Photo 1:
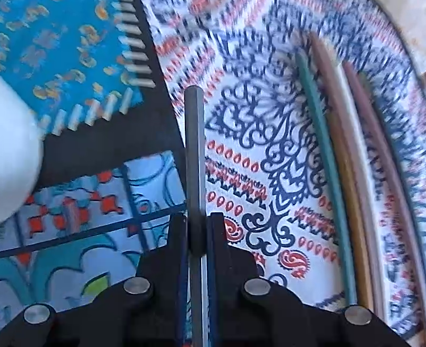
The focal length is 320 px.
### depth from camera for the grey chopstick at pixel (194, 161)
Around 12.4 centimeters

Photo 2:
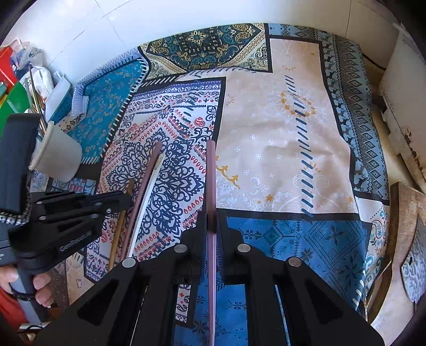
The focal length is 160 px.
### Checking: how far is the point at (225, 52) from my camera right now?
Around 23.2 centimeters

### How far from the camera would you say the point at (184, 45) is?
Around 22.8 centimeters

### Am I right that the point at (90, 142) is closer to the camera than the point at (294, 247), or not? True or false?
False

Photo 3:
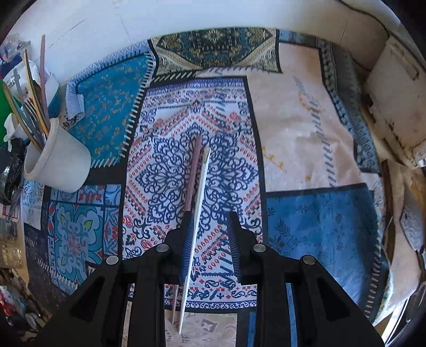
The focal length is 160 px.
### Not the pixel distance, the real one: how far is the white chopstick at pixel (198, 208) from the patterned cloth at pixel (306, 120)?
Around 19.4 centimeters

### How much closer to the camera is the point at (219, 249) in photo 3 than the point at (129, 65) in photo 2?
11.4 centimeters

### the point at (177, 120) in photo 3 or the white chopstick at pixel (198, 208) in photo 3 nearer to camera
The white chopstick at pixel (198, 208) in photo 3

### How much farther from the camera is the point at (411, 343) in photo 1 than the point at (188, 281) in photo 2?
8.7 centimeters

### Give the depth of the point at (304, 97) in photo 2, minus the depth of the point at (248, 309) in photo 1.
10.6 centimeters

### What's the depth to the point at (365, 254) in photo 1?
Around 15.8 centimeters

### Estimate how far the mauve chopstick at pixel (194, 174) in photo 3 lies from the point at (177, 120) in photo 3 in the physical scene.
Around 8.1 centimeters

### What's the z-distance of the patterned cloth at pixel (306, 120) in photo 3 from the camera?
Around 19.9 centimeters

